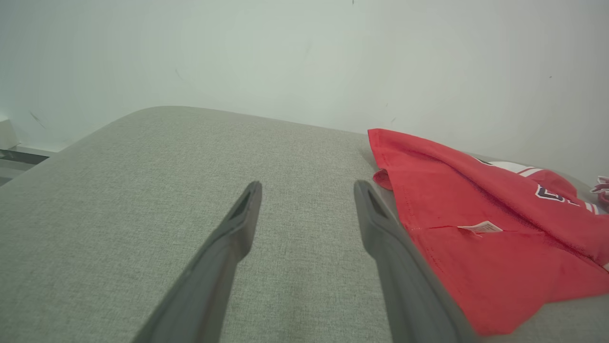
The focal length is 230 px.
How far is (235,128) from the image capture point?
39.1 centimetres

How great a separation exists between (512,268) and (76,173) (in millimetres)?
486

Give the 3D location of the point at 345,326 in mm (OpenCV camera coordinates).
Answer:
(31, 112, 174)

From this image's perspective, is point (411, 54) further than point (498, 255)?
Yes

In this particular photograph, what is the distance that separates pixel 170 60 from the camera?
0.563m

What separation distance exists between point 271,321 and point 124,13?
28.50 inches

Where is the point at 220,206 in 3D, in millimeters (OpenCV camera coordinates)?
(-89, 26, 238)

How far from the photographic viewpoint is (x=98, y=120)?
63.8 centimetres

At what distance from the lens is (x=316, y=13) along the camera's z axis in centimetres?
51.9

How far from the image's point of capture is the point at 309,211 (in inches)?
9.83

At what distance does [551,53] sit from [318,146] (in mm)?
698

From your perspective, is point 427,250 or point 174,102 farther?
point 174,102

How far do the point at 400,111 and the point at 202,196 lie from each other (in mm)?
583

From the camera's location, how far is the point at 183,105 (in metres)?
0.622

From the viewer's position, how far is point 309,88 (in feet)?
1.986

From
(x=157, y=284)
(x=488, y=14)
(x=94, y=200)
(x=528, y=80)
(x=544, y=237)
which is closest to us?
(x=157, y=284)

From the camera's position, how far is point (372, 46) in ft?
1.816

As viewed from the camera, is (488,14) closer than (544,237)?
No

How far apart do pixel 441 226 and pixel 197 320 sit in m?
0.252

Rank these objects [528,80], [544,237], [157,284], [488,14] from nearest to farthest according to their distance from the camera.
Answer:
[157,284] → [544,237] → [488,14] → [528,80]

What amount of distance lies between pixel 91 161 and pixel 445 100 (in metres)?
0.763

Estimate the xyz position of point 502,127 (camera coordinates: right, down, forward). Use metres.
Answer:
(0.582, -0.158, 0.658)

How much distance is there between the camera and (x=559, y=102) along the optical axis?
614 millimetres
